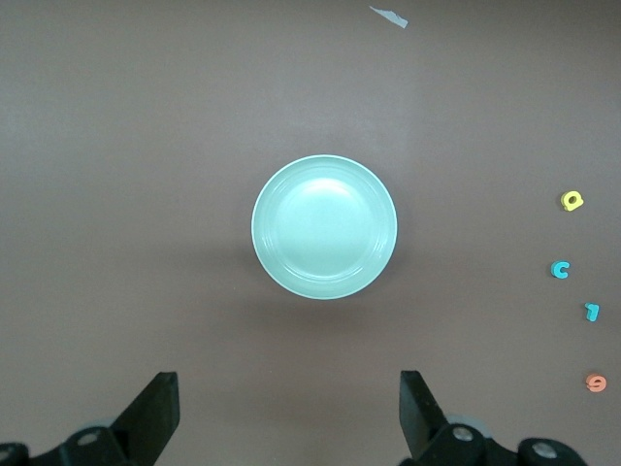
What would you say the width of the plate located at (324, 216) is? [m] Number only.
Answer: 0.198
